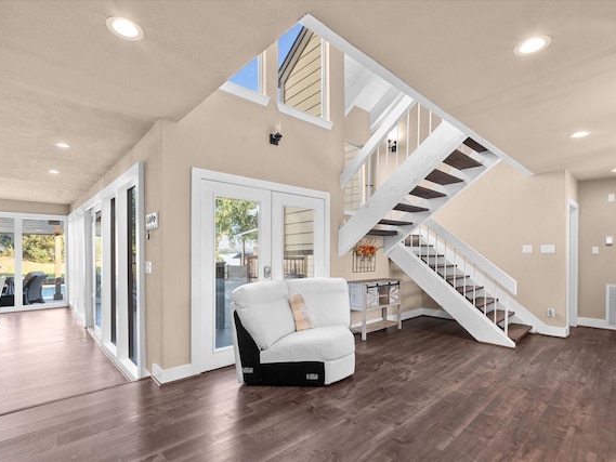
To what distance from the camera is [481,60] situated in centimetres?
223

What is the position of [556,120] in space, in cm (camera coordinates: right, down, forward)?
(228, -101, 323)

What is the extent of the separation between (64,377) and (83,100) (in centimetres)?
274

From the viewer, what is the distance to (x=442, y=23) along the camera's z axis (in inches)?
73.3

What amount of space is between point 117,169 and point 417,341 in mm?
4619

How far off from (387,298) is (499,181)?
2702mm

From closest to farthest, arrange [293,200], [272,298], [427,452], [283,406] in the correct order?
1. [427,452]
2. [283,406]
3. [272,298]
4. [293,200]

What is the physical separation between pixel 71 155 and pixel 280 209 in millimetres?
2625

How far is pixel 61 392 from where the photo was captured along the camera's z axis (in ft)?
10.3

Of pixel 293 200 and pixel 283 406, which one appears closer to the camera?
pixel 283 406

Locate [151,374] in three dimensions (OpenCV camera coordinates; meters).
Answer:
(-1.56, 1.43, 3.47)

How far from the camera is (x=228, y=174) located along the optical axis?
3.80 m

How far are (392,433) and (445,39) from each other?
2517 mm

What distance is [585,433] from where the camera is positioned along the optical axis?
7.98 feet

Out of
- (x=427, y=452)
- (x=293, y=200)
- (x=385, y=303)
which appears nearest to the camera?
(x=427, y=452)

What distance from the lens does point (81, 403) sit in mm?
2880

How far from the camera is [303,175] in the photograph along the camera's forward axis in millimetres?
4590

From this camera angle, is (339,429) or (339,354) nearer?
(339,429)

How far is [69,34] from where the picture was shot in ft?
6.30

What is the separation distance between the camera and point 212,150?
3.69m

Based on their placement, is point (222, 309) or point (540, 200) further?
point (540, 200)

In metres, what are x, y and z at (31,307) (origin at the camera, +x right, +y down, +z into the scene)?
(-6.09, 1.70, 7.69)

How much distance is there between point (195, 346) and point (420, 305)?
466 centimetres
